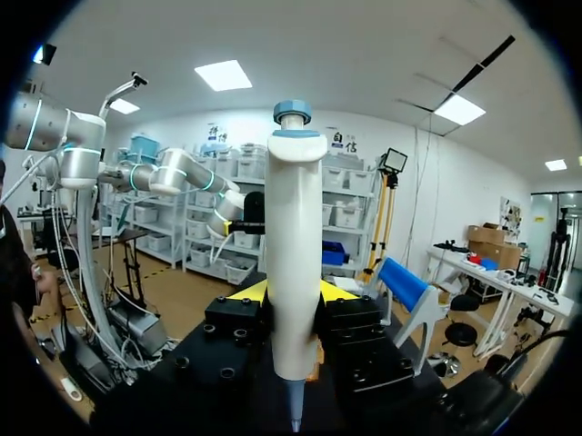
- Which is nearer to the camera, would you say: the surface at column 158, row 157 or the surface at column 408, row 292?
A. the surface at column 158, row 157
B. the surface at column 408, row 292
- B
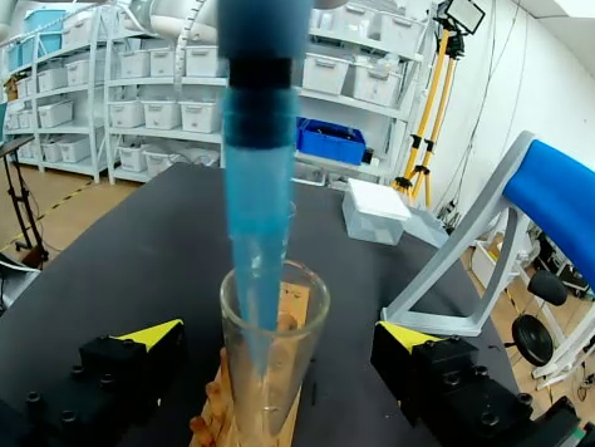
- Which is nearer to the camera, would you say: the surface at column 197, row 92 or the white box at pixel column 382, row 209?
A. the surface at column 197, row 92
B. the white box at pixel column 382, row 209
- B
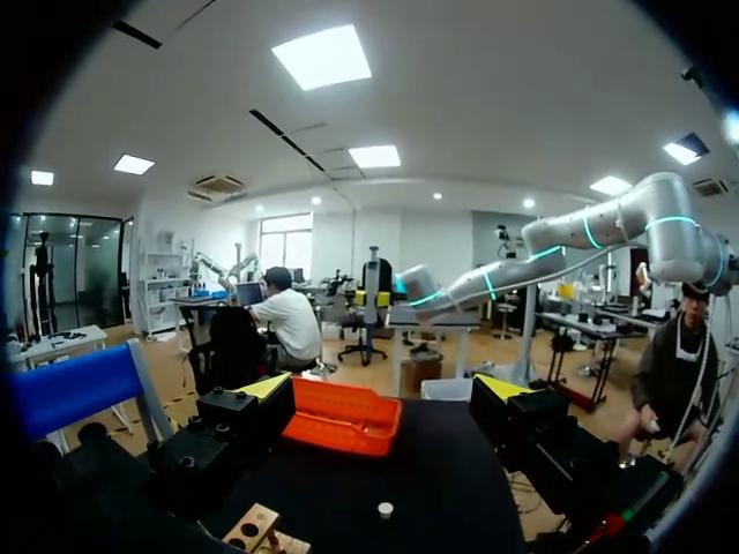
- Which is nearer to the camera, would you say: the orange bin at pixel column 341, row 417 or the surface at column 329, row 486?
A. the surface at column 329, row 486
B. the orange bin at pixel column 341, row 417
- A
